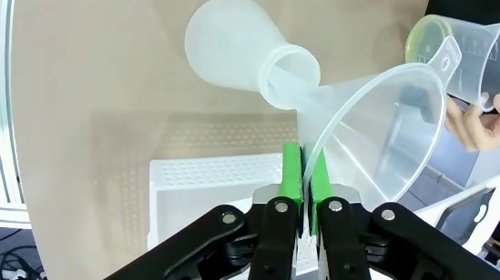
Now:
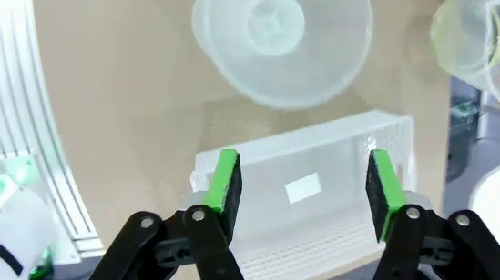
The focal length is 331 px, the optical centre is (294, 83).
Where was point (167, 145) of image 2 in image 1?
[123, 146]
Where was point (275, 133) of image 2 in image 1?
[229, 154]
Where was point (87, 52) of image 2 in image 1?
[65, 29]
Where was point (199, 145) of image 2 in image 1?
[155, 152]
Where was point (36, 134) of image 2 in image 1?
out of view
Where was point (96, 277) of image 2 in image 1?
on the gripper
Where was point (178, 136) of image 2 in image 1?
[136, 139]
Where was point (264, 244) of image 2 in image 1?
hidden
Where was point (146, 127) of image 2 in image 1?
[106, 124]
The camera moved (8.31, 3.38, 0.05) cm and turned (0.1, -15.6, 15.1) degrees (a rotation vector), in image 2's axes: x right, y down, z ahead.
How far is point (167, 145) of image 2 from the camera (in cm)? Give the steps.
In image 1: (123, 146)
Lens distortion: too large to triangulate
Estimated depth ≈ 38.7 cm
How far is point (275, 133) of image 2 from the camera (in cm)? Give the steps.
In image 1: (229, 154)
Lens distortion: small
With the camera's turn undone = (229, 154) rotated by (-0.1, 15.6, -15.1) degrees = (340, 157)
Disparity in x = 340 - 275 = 65 px
Pixels from centre = 340 - 294 = 46 px
Depth = (focal length · move right - pixels from centre · move ahead) / disparity = (331 · 8.31 - 46 · 0.05) / 65 = (2750.61 - 2.3) / 65 = 2748.31 / 65 = 42.3 cm
